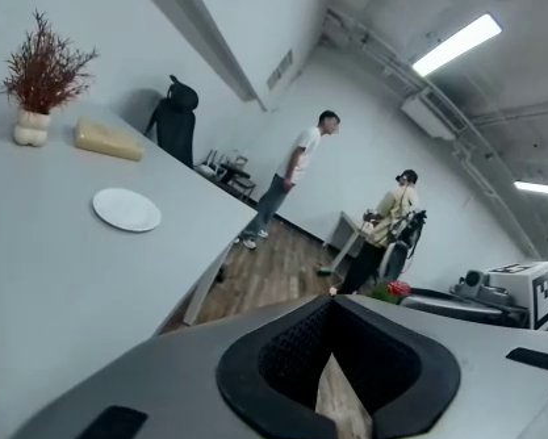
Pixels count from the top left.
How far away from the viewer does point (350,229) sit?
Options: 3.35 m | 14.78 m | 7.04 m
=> 3.35 m
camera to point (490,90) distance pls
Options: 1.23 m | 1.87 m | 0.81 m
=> 1.23 m
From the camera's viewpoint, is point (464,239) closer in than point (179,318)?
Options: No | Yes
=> No
